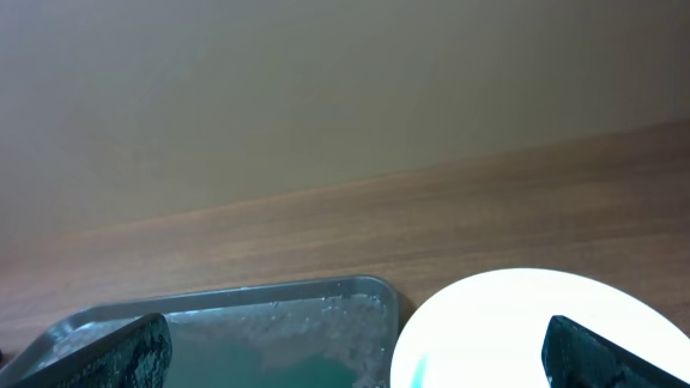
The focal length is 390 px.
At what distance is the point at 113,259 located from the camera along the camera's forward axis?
1.982 ft

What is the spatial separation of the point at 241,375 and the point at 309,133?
1.217 ft

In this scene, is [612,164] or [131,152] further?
[131,152]

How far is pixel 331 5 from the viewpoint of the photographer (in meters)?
0.517

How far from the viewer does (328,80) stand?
565 mm

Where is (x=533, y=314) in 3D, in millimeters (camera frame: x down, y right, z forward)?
(93, 146, 295)

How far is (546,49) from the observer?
51.3 cm

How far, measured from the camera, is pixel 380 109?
0.577m

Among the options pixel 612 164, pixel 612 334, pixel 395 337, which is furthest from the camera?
pixel 612 164

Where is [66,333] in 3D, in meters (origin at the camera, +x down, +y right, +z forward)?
(0.160, -0.319, 0.454)

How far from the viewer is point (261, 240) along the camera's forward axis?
0.543 m

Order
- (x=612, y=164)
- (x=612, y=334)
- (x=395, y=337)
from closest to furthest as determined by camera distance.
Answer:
(x=612, y=334) → (x=395, y=337) → (x=612, y=164)

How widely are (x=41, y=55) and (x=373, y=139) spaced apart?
51.6 cm

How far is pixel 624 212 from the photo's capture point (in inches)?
15.49

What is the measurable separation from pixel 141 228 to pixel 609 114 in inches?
30.33

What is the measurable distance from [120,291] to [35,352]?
10.5cm

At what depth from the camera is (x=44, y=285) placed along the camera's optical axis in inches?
23.02

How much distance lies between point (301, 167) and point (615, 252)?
0.440 m

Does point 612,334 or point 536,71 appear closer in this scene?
point 612,334

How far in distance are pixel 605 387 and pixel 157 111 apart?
66.4 centimetres

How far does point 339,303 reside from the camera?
0.381 m

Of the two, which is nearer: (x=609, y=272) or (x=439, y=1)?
(x=609, y=272)

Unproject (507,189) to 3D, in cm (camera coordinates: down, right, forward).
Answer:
(-0.5, 21.0, 49.4)
